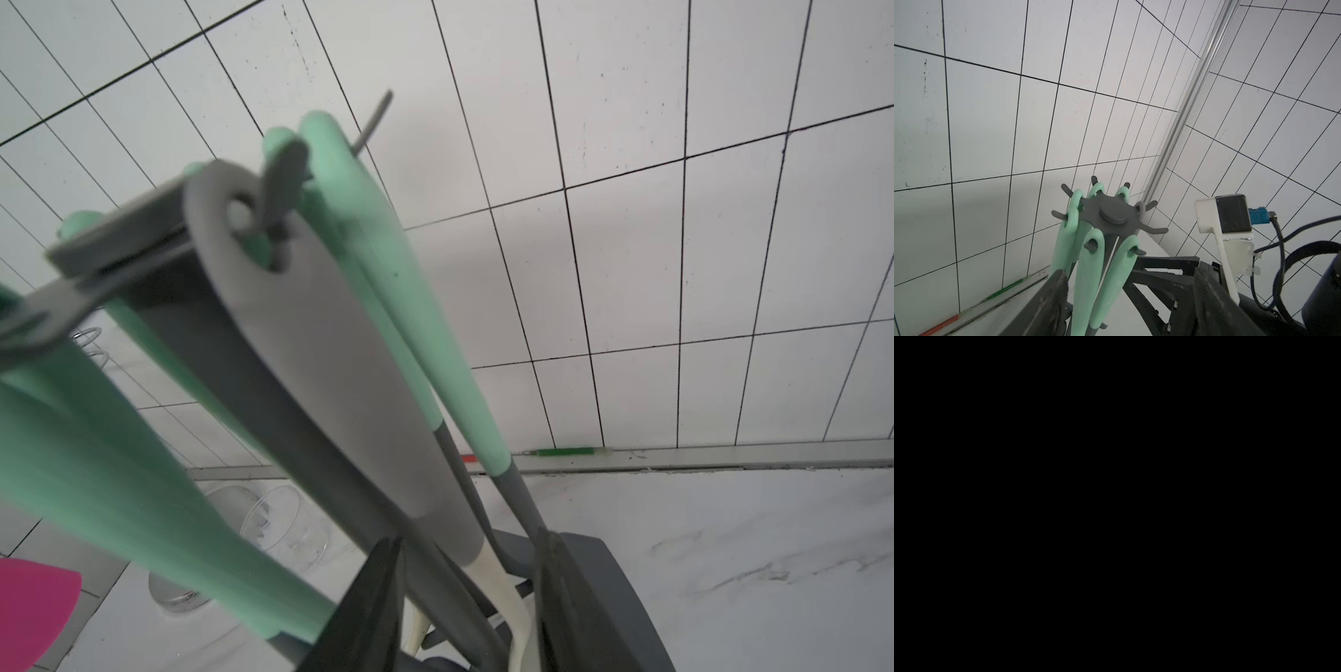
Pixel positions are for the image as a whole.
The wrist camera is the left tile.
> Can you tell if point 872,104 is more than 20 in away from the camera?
No
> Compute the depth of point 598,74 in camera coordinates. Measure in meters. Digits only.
0.237
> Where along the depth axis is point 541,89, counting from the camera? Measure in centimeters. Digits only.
25.0
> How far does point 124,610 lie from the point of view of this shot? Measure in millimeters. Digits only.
536
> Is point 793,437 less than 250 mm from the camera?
No
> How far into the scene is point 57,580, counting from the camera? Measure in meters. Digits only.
0.401
